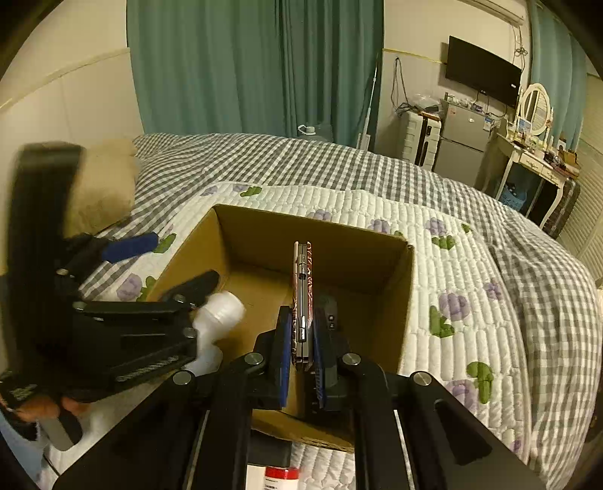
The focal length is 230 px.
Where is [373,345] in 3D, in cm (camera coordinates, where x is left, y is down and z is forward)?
(-8.0, 10.2, 23.3)

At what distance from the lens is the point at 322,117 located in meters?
1.997

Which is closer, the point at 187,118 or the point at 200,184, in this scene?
the point at 200,184

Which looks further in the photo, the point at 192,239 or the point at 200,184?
the point at 200,184

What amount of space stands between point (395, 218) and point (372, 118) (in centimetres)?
192.8

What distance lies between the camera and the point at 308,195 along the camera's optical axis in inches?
16.18

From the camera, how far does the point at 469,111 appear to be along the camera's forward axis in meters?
1.140

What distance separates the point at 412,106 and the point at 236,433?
2146 mm

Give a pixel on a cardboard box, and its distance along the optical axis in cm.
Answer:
(241, 222), 25.7 cm

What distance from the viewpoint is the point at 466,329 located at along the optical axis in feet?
0.699

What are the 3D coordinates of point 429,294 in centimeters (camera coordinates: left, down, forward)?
(-16.8, 5.5, 26.9)

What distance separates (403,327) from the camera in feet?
0.528

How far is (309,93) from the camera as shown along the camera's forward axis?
6.104 ft

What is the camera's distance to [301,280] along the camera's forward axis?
12.2cm

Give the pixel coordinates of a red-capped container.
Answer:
(280,477)

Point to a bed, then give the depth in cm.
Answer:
[471, 241], 32.1 cm

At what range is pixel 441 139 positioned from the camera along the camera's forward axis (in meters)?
1.386

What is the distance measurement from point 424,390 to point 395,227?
1.093 feet

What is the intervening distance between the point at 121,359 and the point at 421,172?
1.880ft

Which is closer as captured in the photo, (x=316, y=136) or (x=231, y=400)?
(x=231, y=400)
